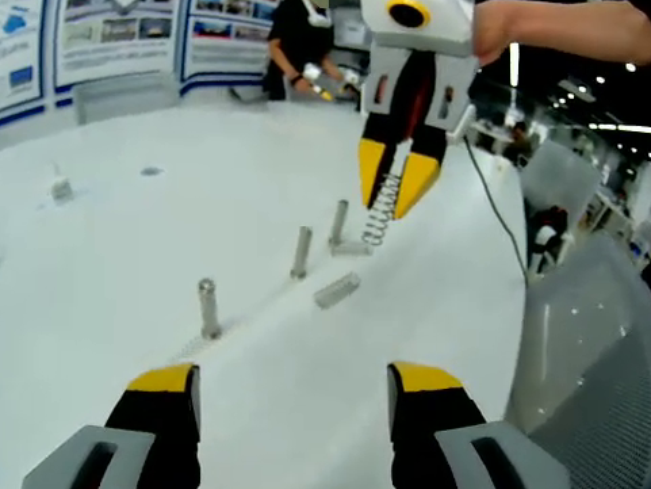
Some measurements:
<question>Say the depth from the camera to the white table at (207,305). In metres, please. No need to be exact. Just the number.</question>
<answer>0.19</answer>
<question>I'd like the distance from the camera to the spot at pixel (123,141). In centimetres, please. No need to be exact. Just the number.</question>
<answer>53</answer>
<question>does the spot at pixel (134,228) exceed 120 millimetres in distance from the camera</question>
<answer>yes</answer>
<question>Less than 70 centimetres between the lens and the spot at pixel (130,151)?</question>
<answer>yes</answer>
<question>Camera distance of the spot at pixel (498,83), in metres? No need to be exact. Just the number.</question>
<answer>3.67</answer>
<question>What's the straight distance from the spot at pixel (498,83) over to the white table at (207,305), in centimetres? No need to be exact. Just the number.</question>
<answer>539</answer>
